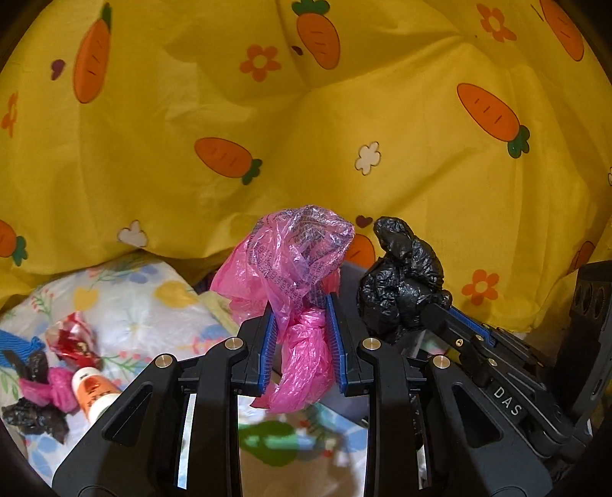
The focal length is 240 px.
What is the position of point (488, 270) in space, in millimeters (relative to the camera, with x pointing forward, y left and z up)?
(344, -359, -53)

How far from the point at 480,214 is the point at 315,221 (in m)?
0.393

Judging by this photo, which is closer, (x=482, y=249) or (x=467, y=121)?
(x=467, y=121)

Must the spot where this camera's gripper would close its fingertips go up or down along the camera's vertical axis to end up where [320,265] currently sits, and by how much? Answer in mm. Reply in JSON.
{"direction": "up", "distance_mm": 25}

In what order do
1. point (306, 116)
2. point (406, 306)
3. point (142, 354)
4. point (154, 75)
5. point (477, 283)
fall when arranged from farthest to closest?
point (306, 116) > point (477, 283) > point (154, 75) > point (142, 354) > point (406, 306)

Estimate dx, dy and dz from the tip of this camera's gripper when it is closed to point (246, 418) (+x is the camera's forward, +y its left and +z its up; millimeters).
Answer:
(69, 62, -159)

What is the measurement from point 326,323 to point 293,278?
26 millimetres

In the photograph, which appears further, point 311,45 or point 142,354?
point 311,45

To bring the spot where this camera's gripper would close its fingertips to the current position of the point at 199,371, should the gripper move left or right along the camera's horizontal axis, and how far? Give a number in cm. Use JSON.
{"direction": "left", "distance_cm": 3.5}

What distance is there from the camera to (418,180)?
0.388m

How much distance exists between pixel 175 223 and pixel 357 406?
43.9cm

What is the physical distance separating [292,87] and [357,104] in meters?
0.148

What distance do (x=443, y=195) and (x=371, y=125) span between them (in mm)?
197

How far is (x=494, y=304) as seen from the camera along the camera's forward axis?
344mm

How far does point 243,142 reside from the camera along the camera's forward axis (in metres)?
0.455

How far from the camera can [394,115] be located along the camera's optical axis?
37.4cm

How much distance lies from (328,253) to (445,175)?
0.375m

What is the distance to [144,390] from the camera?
0.048 metres

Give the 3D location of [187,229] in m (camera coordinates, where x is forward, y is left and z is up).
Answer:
(0.450, 0.243, 0.029)

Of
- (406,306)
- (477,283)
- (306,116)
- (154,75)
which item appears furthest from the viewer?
(306,116)

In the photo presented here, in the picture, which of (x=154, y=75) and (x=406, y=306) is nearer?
(x=406, y=306)

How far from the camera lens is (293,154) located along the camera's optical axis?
0.524 meters

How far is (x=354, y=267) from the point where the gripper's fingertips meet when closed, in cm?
30.1

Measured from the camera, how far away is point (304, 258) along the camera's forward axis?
10.4 cm

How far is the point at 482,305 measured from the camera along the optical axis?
367 millimetres

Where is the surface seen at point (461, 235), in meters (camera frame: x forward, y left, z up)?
(0.370, -0.302, 0.016)

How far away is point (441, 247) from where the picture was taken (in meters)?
0.405
